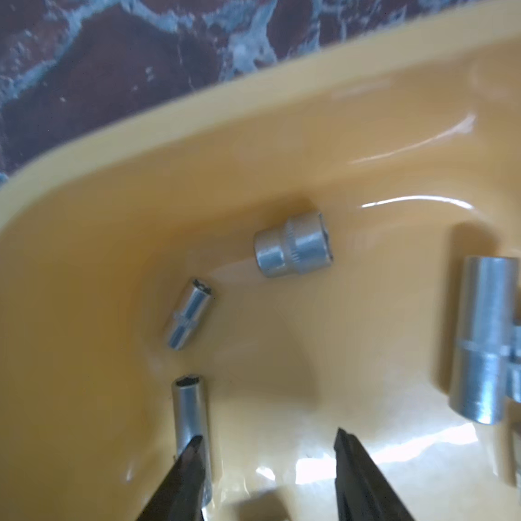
The overall length of the slim steel socket at (485,323) works out to 1.9 inches.
The estimated depth of the slim steel socket at (485,323) from the camera is 3.7 inches.
